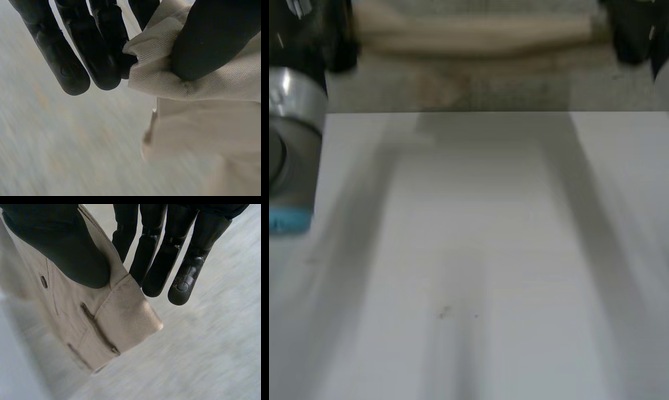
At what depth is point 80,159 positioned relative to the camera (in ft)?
1.936

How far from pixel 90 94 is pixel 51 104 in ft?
0.370

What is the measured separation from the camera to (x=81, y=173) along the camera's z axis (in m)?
0.583

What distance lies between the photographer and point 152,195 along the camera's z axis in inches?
22.18

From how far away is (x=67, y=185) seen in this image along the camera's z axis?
57.8cm

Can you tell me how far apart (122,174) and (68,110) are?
0.229m

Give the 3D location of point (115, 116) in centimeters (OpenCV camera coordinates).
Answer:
(-4.1, 5.0, 61.0)

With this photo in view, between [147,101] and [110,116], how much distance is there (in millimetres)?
111

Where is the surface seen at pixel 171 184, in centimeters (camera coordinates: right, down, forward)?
(10.4, 22.1, 56.7)

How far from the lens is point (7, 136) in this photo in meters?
0.612

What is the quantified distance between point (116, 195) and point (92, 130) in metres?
0.176

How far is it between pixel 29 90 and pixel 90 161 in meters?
0.268

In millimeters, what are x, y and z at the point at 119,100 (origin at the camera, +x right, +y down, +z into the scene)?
(-31, 5, 620)

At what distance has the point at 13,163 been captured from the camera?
1.954 ft

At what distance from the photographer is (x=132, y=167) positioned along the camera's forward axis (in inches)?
22.84

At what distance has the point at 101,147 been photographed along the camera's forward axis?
0.594 meters

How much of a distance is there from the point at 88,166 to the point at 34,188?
0.500ft

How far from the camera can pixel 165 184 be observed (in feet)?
1.863
